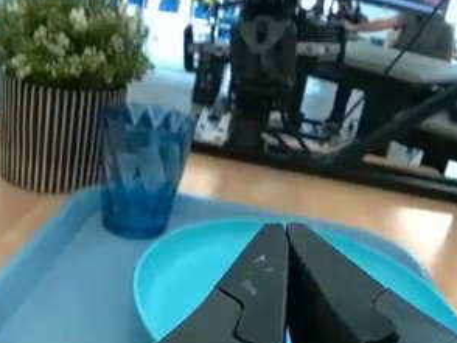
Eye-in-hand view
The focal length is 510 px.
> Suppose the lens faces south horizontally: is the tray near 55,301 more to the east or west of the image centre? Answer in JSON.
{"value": "east"}
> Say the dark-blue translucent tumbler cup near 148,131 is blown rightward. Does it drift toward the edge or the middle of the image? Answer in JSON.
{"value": "the middle"}
